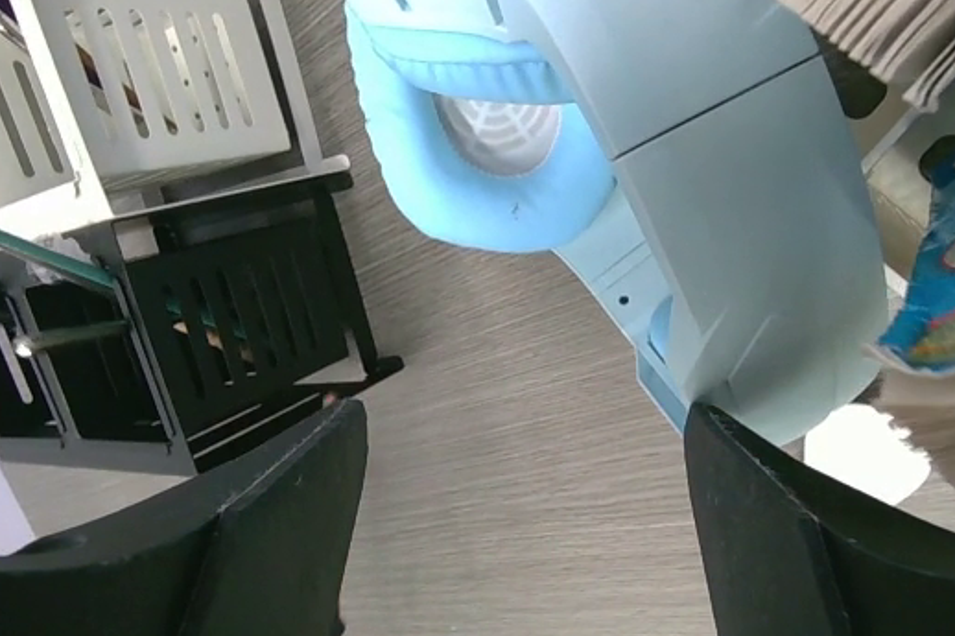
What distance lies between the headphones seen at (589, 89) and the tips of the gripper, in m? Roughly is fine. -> 0.07 meters
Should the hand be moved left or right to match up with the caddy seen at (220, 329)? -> Left
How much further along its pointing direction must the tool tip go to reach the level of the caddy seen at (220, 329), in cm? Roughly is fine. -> 11 centimeters
